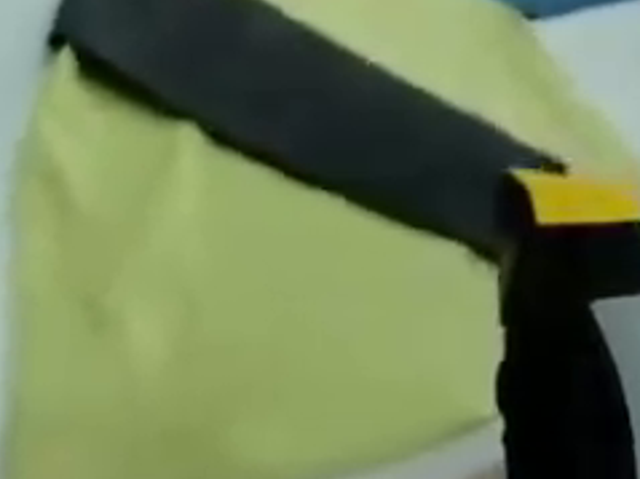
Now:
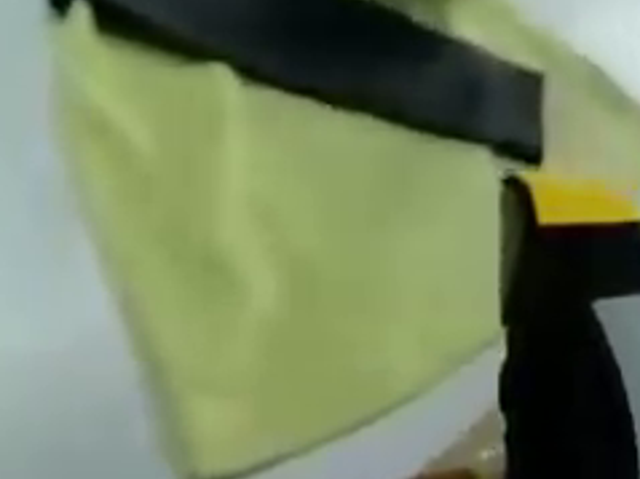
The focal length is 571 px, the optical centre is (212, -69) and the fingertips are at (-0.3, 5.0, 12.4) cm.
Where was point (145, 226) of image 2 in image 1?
[63, 276]
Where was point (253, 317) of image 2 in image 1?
[130, 376]
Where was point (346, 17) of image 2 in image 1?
[346, 84]
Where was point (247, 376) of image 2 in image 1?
[104, 427]
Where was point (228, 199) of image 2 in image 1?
[148, 260]
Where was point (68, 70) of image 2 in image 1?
[38, 117]
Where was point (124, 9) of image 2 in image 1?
[107, 62]
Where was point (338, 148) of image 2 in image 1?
[283, 221]
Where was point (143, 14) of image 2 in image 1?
[123, 69]
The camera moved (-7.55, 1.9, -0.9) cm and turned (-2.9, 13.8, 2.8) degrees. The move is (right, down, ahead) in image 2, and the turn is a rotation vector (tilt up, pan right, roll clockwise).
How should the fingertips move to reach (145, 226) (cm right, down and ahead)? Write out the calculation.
Match in image 1: (63, 276)
Lens distortion: too large to triangulate
Depth ~ 19.2 cm
Right of the camera ~ -2.5 cm
Down from the camera ~ 11.0 cm
From the fingertips = (right, down, depth) - fingertips = (-2.5, 11.0, 19.2) - (-0.3, 5.0, 12.4) = (-2.2, 6.0, 6.8) cm
Would the fingertips close on that exact spot? no
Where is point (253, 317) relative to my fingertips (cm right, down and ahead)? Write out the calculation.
Match in image 1: (130, 376)
Lens distortion: too large to triangulate
Depth ~ 16.5 cm
Right of the camera ~ 1.4 cm
Down from the camera ~ 13.4 cm
From the fingertips = (right, down, depth) - fingertips = (1.4, 13.4, 16.5) - (-0.3, 5.0, 12.4) = (1.7, 8.4, 4.1) cm
Would the fingertips close on that exact spot? no
